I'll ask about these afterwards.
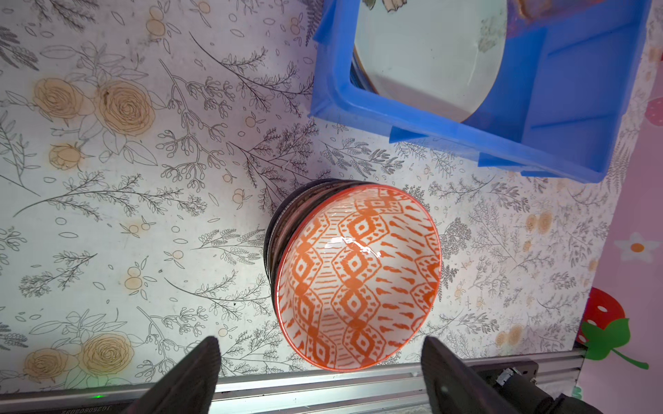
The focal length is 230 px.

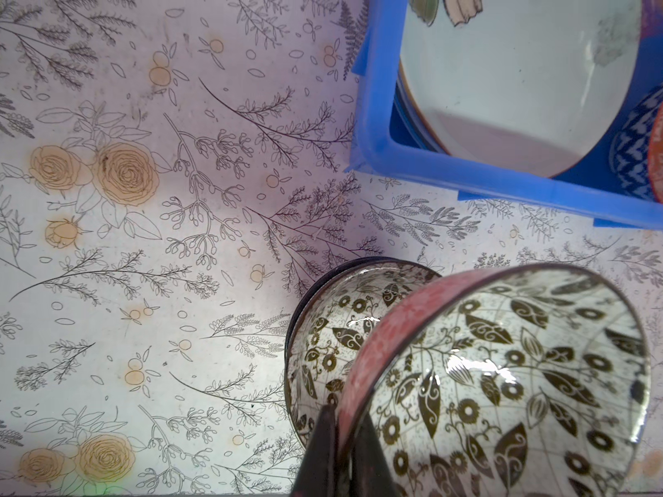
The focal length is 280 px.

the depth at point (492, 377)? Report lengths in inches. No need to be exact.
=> 5
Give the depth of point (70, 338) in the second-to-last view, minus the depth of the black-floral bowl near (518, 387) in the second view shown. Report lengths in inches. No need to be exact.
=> 3
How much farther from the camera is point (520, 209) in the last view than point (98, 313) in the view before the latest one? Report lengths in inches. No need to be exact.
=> 2
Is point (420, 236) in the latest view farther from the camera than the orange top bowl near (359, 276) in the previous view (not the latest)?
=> yes
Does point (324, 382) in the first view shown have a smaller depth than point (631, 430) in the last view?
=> no
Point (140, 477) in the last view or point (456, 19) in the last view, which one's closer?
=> point (456, 19) in the last view
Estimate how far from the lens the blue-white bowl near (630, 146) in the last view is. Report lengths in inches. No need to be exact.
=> 8
